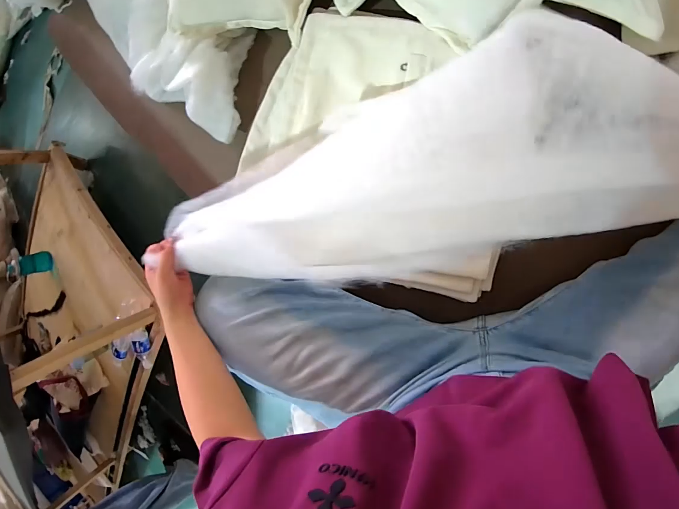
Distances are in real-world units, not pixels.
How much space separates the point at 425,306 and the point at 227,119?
1.457ft

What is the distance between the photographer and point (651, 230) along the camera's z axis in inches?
15.96

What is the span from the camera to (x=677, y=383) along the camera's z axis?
2.282 feet

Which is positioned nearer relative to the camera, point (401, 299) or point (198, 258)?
point (198, 258)

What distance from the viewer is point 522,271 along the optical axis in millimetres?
499

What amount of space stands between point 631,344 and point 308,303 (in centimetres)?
46.4

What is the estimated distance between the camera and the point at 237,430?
425mm

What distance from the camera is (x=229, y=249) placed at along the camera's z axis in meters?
0.468

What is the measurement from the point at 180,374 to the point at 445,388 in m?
0.349

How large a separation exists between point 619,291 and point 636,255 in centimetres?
7.2

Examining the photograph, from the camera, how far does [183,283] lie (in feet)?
1.697

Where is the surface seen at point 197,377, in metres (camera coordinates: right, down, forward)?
(-0.199, 0.163, 0.456)

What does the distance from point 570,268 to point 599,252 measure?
0.174ft

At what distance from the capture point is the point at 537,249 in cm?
48.1

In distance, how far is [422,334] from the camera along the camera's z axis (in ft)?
1.645

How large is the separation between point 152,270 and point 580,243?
64.4 centimetres

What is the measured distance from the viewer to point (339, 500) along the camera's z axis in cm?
24.3

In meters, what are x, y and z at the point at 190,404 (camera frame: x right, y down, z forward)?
(-0.207, 0.195, 0.435)

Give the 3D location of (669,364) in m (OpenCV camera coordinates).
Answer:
(0.447, 0.161, 0.341)
